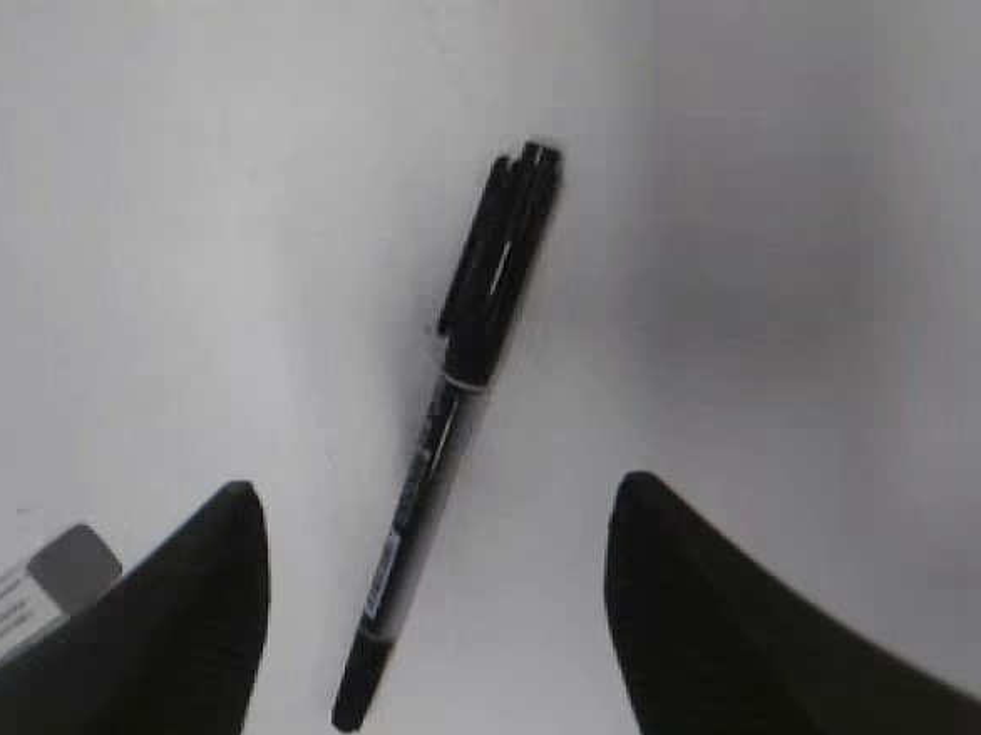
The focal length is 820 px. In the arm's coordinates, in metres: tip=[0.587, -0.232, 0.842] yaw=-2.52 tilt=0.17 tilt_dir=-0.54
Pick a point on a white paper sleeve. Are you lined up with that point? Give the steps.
White paper sleeve: at (12, 606)
Where the gripper would land: (453, 426)
Error right in the image ≈ -0.096 m
Error up in the image ≈ -0.041 m
Image right, in the arm's axes = (cos(yaw), sin(yaw)) = (cos(-2.52), sin(-2.52)) = (-0.813, -0.582)
Image up, in the arm's axes = (-sin(yaw), cos(yaw)) = (0.582, -0.813)
Move = error right * image right + error up * image up = -0.096 * (-0.813, -0.582) + (-0.041) * (0.582, -0.813) = (0.054, 0.089) m
Goal = tip + move = (0.587, -0.232) + (0.054, 0.089) = (0.641, -0.143) m
Length of the move = sqrt(0.054^2 + 0.089^2) = 0.104 m
Lined up (within 0.02 m)? 0.104 >= 0.02, so no
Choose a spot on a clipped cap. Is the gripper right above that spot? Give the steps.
Clipped cap: at (493, 302)
Where the gripper would land: (453, 426)
Error right in the image ≈ 0.008 m
Error up in the image ≈ 0.026 m
Image right, in the arm's axes = (cos(yaw), sin(yaw)) = (cos(-2.52), sin(-2.52)) = (-0.813, -0.582)
Image up, in the arm's axes = (-sin(yaw), cos(yaw)) = (0.582, -0.813)
Move = error right * image right + error up * image up = 0.008 * (-0.813, -0.582) + 0.026 * (0.582, -0.813) = (0.009, -0.026) m
Goal = tip + move = (0.587, -0.232) + (0.009, -0.026) = (0.596, -0.258) m
Length of the move = sqrt(0.009^2 + (-0.026)^2) = 0.028 m
Lined up (within 0.02 m)? 0.028 >= 0.02, so no
